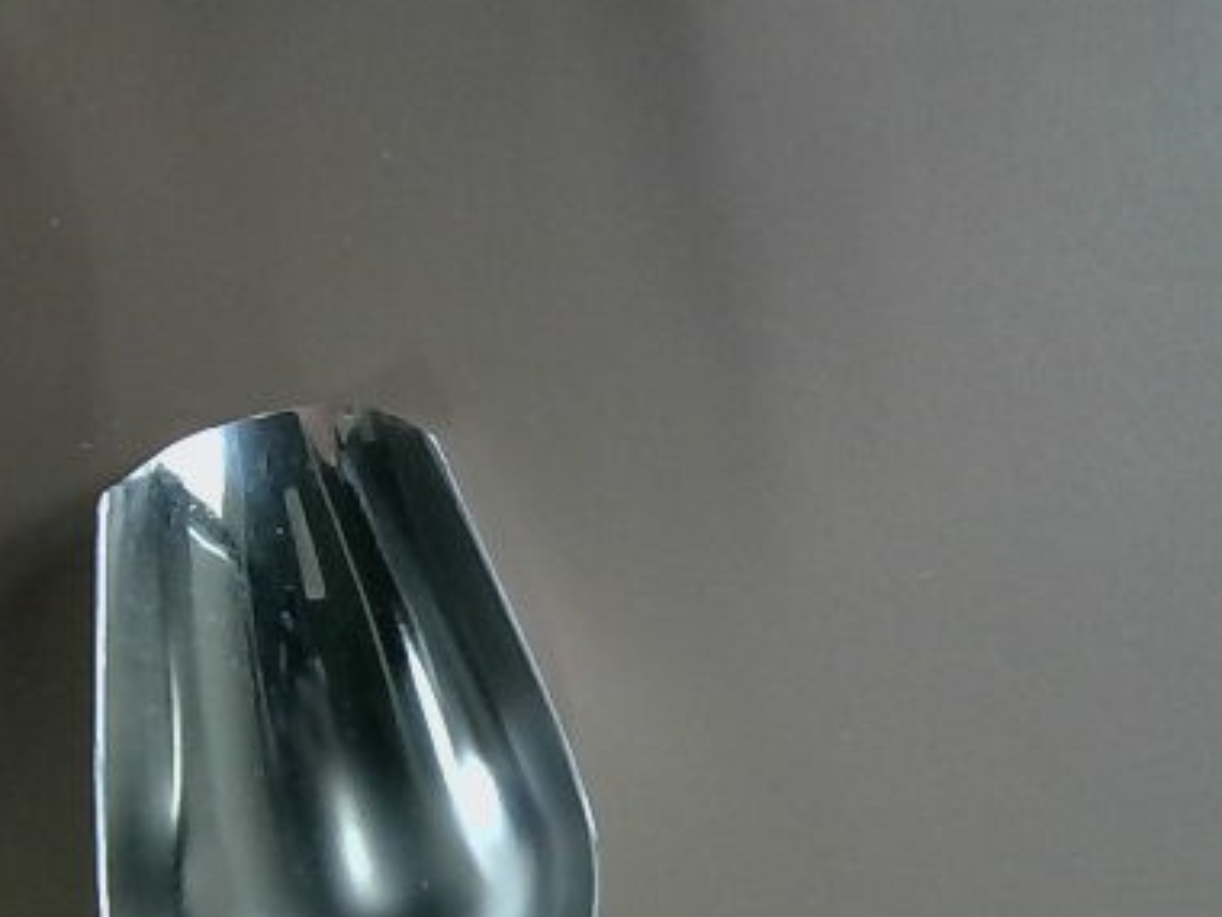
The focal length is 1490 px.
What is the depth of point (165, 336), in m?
0.322
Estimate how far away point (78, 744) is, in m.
0.328
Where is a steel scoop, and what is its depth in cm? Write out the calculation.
Location: (342, 815)
Endpoints: (101, 902), (596, 902)
Size in pixels = 596 - 101 = 495 px
True size ≈ 9.9 cm
Distance from the camera = focal length · true size / size in pixels = 1490 · 9.9 / 495 = 29.8 cm
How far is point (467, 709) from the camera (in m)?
0.306
